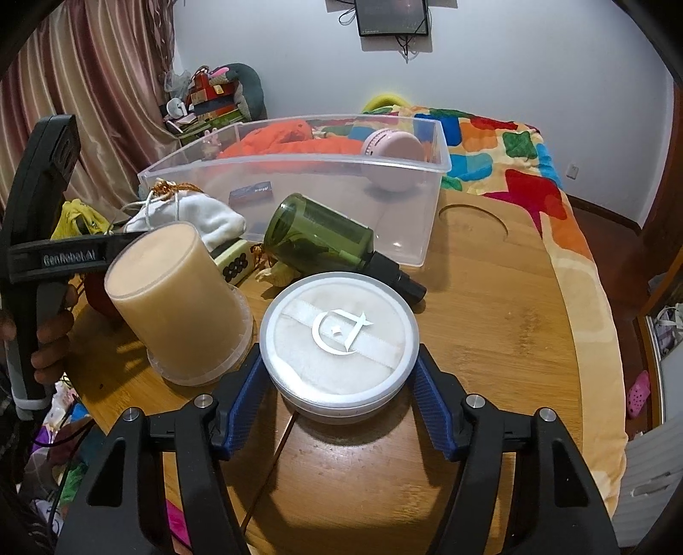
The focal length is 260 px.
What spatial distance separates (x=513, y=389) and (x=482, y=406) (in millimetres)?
64

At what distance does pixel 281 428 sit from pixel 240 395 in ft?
0.135

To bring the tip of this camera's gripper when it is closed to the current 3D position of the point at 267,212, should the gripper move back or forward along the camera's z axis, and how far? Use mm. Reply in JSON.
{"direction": "forward", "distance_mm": 47}

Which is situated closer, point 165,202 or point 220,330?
point 220,330

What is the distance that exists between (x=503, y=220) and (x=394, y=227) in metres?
0.144

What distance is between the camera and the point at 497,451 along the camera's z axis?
0.160 ft

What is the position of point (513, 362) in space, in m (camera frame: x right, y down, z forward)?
(0.098, 0.044, 0.118)

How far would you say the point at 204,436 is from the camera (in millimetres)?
57

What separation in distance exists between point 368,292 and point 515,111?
1741 mm

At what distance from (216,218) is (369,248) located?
0.340ft

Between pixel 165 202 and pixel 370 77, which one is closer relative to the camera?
pixel 165 202

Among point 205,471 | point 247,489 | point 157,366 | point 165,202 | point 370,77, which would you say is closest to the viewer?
point 205,471

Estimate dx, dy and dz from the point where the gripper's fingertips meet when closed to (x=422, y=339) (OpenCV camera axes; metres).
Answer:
(0.045, -0.006, 0.007)

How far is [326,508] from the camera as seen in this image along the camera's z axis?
0.264 feet

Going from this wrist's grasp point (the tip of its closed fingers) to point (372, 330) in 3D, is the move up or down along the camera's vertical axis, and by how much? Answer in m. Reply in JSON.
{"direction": "up", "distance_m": 0.018}

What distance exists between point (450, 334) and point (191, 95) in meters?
1.998

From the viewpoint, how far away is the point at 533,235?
19.8 cm

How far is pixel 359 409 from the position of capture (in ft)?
0.276

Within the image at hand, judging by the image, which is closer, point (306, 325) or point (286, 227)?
point (306, 325)

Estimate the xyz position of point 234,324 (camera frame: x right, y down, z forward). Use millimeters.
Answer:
(-54, 21, 131)

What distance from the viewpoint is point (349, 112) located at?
1458 millimetres

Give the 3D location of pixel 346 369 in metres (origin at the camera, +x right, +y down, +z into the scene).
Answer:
(0.004, 0.031, 0.091)

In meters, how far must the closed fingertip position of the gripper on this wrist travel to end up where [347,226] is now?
0.067

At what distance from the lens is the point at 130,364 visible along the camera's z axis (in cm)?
13.0

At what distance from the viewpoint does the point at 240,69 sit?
1.264 m

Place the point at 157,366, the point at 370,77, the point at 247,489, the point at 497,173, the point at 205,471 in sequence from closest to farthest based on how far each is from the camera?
1. the point at 205,471
2. the point at 247,489
3. the point at 157,366
4. the point at 497,173
5. the point at 370,77

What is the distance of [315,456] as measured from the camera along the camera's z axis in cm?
9.8
